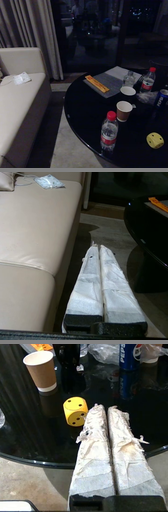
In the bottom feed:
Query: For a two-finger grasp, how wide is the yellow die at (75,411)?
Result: Approximately 5.1cm.
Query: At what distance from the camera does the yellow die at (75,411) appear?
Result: Approximately 36.9cm.
